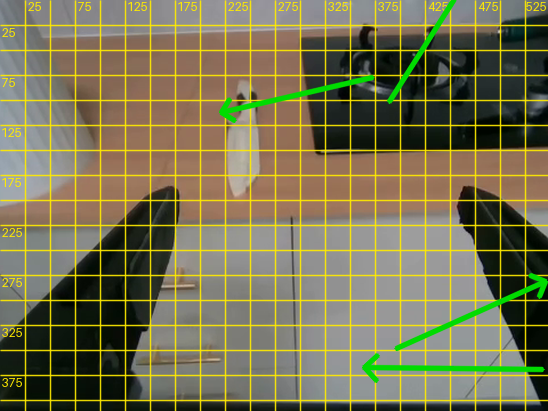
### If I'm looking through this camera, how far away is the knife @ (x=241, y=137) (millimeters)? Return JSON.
{"estimate_mm": 496}

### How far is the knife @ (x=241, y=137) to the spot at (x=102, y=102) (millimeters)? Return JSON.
{"estimate_mm": 266}

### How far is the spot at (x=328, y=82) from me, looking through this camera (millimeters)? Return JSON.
{"estimate_mm": 616}

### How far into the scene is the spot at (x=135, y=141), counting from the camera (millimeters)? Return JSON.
{"estimate_mm": 521}

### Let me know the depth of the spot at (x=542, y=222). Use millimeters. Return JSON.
{"estimate_mm": 436}

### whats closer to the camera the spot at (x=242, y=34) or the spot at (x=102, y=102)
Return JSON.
{"estimate": "spot at (x=102, y=102)"}

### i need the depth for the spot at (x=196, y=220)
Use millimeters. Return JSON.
{"estimate_mm": 470}

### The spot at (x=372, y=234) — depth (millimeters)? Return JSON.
{"estimate_mm": 474}

